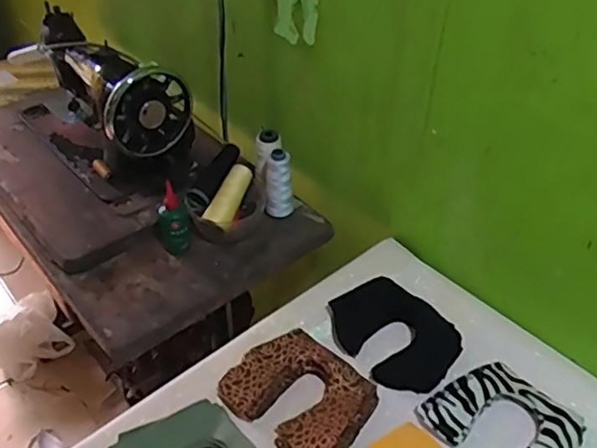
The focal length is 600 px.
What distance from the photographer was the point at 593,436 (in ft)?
2.174

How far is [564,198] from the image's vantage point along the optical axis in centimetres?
66.6

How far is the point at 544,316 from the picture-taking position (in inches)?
30.53

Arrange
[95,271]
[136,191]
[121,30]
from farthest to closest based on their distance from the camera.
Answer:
1. [121,30]
2. [136,191]
3. [95,271]

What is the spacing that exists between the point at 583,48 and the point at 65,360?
1.470 m

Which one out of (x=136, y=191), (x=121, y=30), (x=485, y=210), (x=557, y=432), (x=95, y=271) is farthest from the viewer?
(x=121, y=30)

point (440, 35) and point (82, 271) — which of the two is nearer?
point (440, 35)

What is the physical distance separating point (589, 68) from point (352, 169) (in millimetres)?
391

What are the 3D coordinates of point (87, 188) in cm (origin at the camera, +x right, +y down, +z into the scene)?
(-35.3, -5.9, 99.7)

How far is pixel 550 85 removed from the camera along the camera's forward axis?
61.7 centimetres

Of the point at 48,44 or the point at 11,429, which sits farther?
the point at 11,429

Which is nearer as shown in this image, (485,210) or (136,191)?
(485,210)

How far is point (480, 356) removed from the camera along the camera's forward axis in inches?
29.41

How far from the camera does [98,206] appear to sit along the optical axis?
96.1 centimetres

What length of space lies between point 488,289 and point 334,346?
0.775 feet

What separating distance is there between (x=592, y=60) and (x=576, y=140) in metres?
0.087

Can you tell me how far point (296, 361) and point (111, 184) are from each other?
488 millimetres

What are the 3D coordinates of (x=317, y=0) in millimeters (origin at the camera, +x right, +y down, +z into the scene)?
(27, -320, 854)

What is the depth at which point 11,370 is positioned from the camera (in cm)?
160.6

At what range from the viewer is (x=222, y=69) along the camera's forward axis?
1052 millimetres

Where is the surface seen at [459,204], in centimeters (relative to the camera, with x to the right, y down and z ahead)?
(21.5, -2.6, 80.1)

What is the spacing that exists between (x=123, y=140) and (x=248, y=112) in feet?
0.870

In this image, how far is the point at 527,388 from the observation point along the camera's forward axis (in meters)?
0.702
